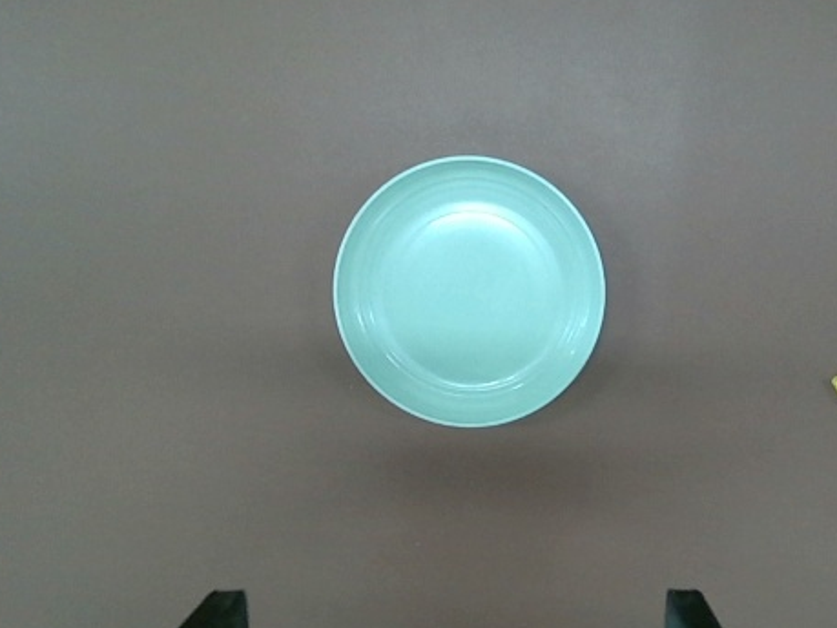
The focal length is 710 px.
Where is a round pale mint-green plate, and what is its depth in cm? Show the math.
Position in the image: (467, 294)
Opposite edges: (334, 292), (604, 292)
Span in pixels = 604 − 334 = 270 px
Actual span ≈ 19.6 cm
Depth = focal length × actual span ÷ span in pixels = 710 × 19.6 ÷ 270 = 51.5 cm
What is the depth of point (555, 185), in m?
0.524
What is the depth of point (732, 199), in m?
0.524
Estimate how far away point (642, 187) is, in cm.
52.3
